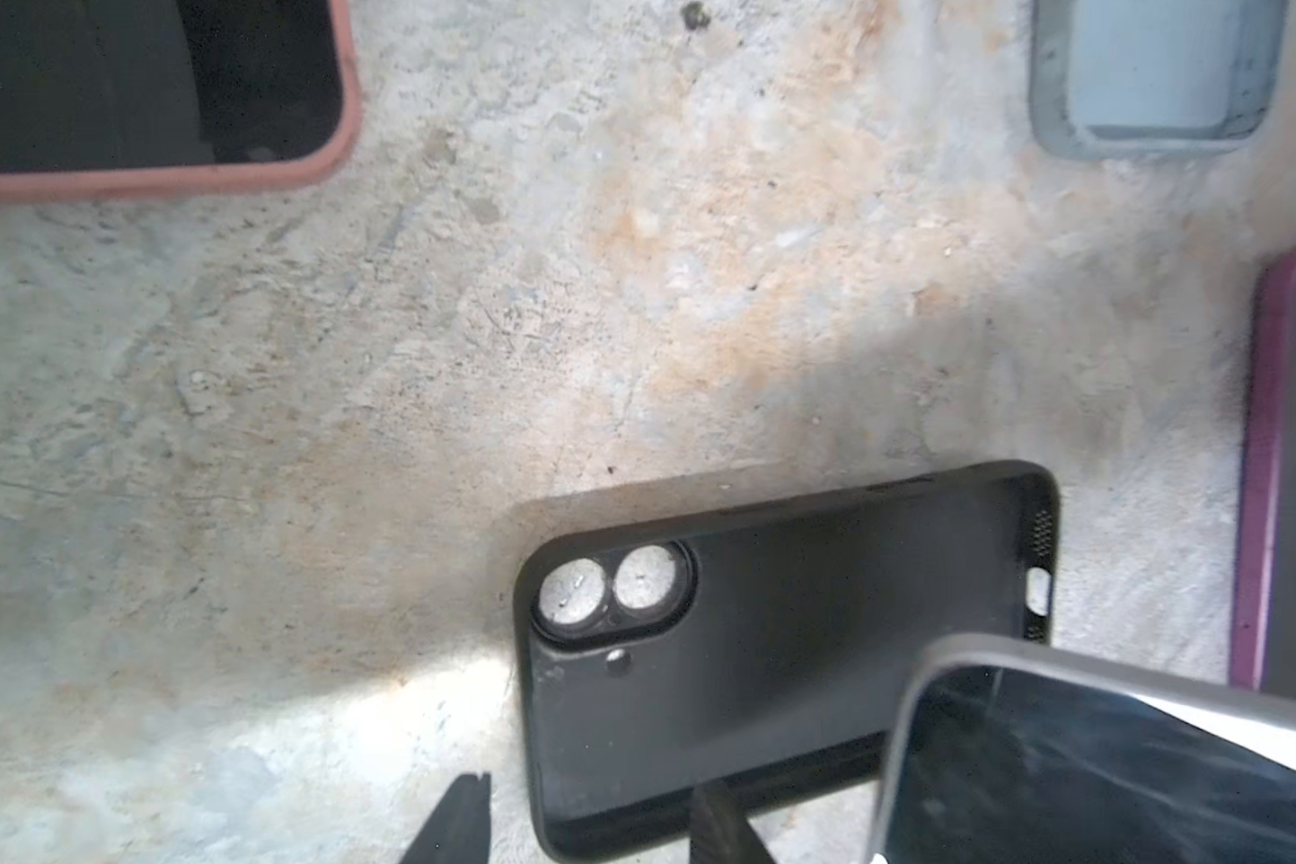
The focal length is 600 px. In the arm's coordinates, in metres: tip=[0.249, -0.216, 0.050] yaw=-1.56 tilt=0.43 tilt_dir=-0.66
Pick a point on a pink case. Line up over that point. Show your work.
Pink case: at (295, 171)
Where the gripper would land: (530, 675)
Offset right in the picture ≈ -0.041 m
Offset up in the picture ≈ 0.095 m
Picture right, in the arm's axes = (cos(yaw), sin(yaw)) = (cos(-1.56), sin(-1.56)) = (0.011, -1.000)
Picture up, in the arm's axes = (-sin(yaw), cos(yaw)) = (1.000, 0.011)
Move = offset right × picture right + offset up × picture up = -0.041 × (0.011, -1.000) + 0.095 × (1.000, 0.011) = (0.095, 0.042) m
Target = tip + move = (0.249, -0.216) + (0.095, 0.042) = (0.344, -0.174) m
Distance to move = √(0.095² + 0.042²) = 0.104 m
Already lined up (within 0.02 m)? 0.104 ≥ 0.02, so no
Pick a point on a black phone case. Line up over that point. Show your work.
Black phone case: at (750, 692)
Where the gripper would land: (530, 675)
Offset right in the picture ≈ 0.057 m
Offset up in the picture ≈ -0.012 m
Picture right, in the arm's axes = (cos(yaw), sin(yaw)) = (cos(-1.56), sin(-1.56)) = (0.011, -1.000)
Picture up, in the arm's axes = (-sin(yaw), cos(yaw)) = (1.000, 0.011)
Move = offset right × picture right + offset up × picture up = 0.057 × (0.011, -1.000) + (-0.012) × (1.000, 0.011) = (-0.011, -0.057) m
Target = tip + move = (0.249, -0.216) + (-0.011, -0.057) = (0.238, -0.273) m
Distance to move = √((-0.011)² + (-0.057)²) = 0.058 m
Already lined up (within 0.02 m)? 0.058 ≥ 0.02, so no
